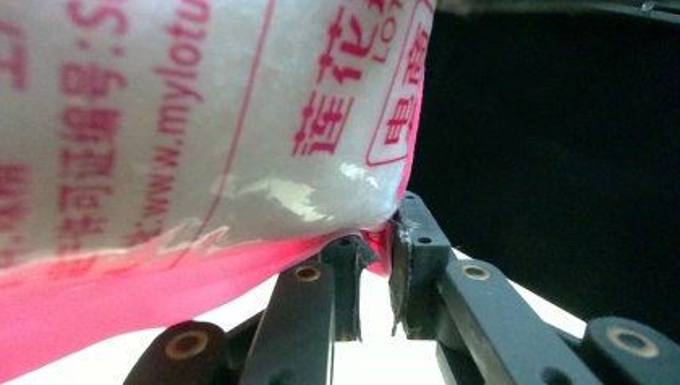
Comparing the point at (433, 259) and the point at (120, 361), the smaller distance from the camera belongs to the point at (433, 259).
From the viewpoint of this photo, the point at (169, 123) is 0.05 m away.
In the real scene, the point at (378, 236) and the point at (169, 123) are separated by 0.06 m, point to point.
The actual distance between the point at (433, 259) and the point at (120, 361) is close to 0.12 m.
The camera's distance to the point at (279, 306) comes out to 0.06 m.
